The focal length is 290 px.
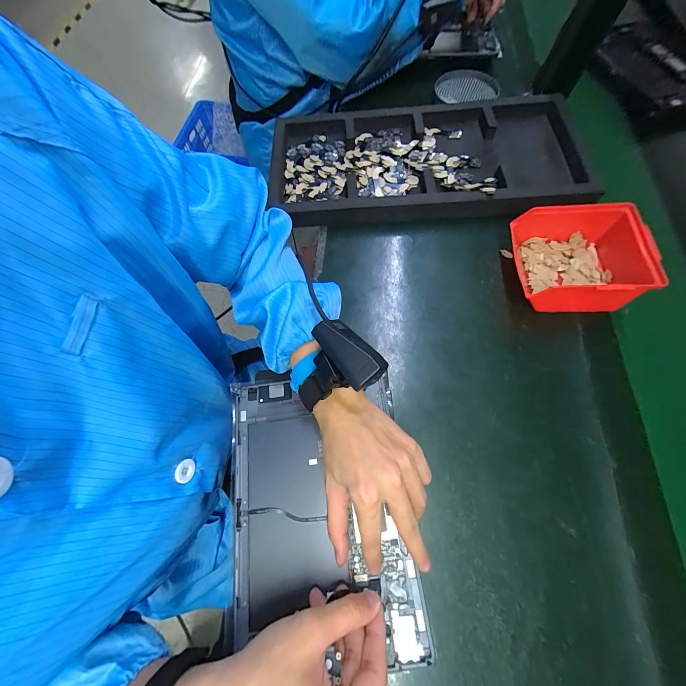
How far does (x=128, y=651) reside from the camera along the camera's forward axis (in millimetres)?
225

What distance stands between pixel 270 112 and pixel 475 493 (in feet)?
2.64

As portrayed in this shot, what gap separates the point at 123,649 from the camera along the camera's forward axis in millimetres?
225

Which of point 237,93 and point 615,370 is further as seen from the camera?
point 237,93

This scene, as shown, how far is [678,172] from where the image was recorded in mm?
531

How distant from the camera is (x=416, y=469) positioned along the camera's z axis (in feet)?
0.86

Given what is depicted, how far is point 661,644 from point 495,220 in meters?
0.47

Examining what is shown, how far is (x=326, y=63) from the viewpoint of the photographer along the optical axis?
1.744ft

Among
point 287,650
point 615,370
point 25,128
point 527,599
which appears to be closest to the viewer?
point 25,128

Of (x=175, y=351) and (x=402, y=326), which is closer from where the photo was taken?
(x=175, y=351)

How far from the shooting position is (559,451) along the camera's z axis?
31.4 cm

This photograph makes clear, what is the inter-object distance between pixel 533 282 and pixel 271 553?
44.5 cm

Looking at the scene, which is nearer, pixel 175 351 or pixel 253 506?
pixel 175 351

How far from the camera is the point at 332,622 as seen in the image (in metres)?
0.22

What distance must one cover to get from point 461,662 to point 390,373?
0.883 feet

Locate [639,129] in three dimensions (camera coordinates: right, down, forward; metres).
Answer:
(0.514, -0.371, 0.506)

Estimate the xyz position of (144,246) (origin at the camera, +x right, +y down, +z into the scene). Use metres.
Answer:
(-0.139, -0.067, 0.204)

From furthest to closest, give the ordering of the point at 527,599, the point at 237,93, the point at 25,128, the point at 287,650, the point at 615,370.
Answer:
the point at 237,93 > the point at 615,370 > the point at 527,599 > the point at 287,650 > the point at 25,128

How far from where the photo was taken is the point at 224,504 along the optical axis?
1.312 feet

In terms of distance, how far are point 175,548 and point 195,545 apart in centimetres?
13.7

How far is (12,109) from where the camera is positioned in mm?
141

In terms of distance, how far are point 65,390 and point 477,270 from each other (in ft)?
1.44

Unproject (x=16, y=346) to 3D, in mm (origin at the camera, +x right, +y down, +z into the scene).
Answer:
(-174, 2, 155)
